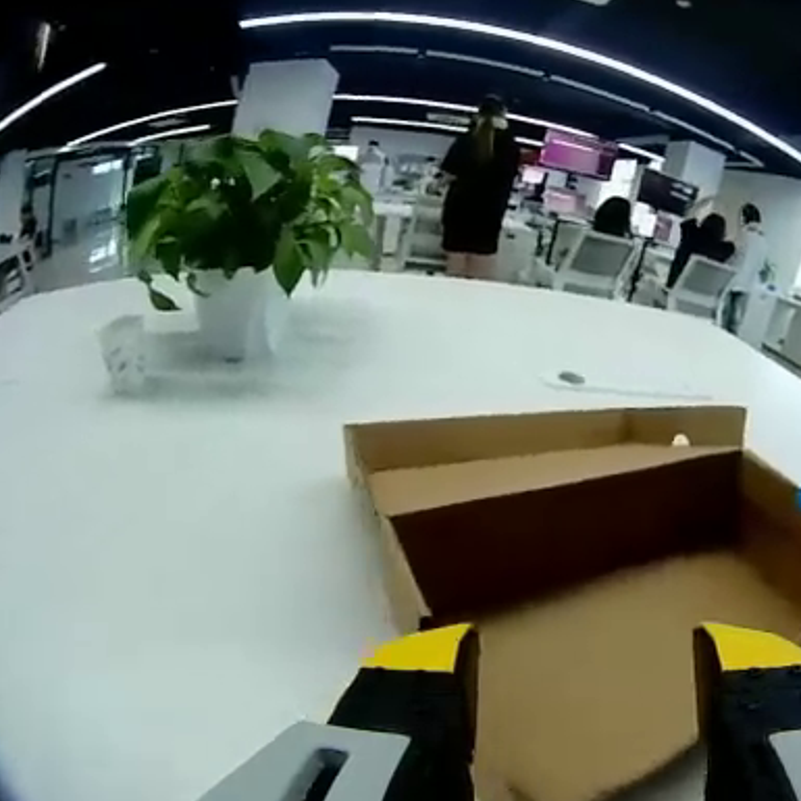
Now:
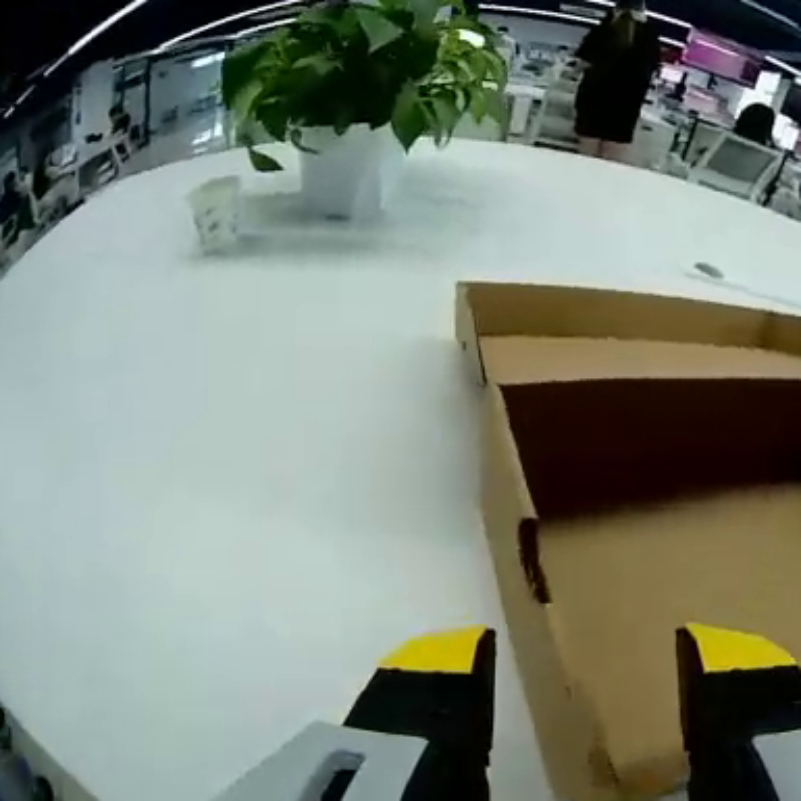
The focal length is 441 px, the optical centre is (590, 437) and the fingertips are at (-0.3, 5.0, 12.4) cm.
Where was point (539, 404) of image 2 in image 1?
[426, 528]
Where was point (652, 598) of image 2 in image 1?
[552, 679]
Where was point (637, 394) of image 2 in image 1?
[513, 505]
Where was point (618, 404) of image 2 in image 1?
[490, 517]
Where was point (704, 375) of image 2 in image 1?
[572, 479]
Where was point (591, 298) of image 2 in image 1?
[464, 426]
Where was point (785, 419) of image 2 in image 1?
[645, 503]
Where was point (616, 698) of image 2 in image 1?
[538, 766]
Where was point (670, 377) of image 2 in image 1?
[541, 486]
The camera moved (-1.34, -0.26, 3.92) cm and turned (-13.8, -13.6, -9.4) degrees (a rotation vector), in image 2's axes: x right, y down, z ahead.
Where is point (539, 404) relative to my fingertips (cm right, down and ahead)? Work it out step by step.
Match in image 1: (426, 528)
Lens distortion: small
Corrected for the turn = (426, 528) rotated by (13.8, 13.6, 9.4) degrees = (536, 401)
Parallax in x = 536 - 539 = -3 px, too small to triangulate
Estimated depth ~ 19.0 cm
Right of the camera = (x - centre x) * depth / focal length = (539 - 590) * 19.0 / 441 = -2.2 cm
Down from the camera = (y - centre y) * depth / focal length = (404 - 437) * 19.0 / 441 = -1.4 cm
From the fingertips = (right, down, depth) - fingertips = (-2.2, -1.4, 19.0) - (-0.3, 5.0, 12.4) = (-1.9, -6.4, 6.6) cm
Between the fingers? no
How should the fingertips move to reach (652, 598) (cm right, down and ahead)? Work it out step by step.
Match in image 1: (552, 679)
Lens distortion: too large to triangulate
Estimated depth ~ 21.6 cm
Right of the camera ~ 3.2 cm
Down from the camera ~ 8.3 cm
From the fingertips = (right, down, depth) - fingertips = (3.2, 8.3, 21.6) - (-0.3, 5.0, 12.4) = (3.5, 3.3, 9.2) cm
Between the fingers? no
